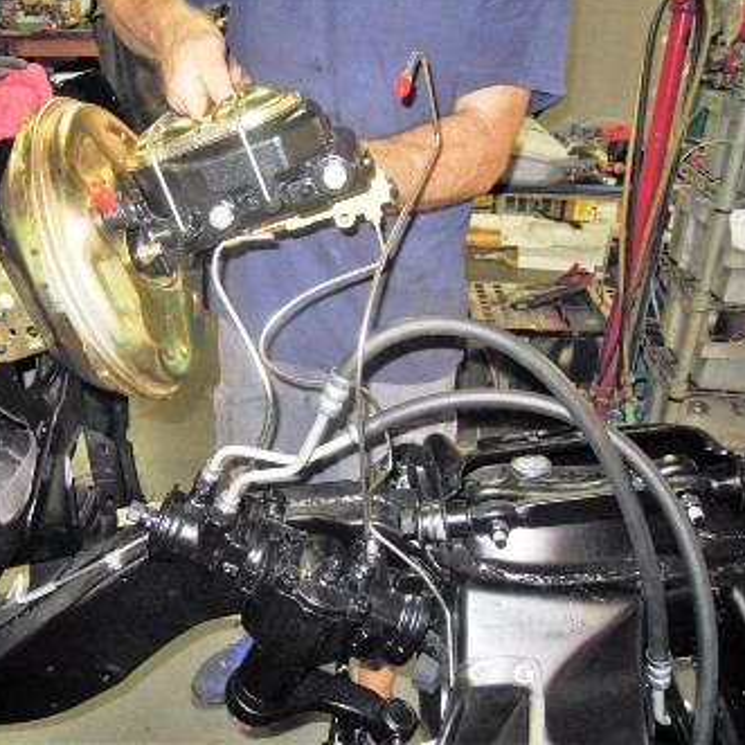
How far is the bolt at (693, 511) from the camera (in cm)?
77.0
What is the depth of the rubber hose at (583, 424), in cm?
75.8
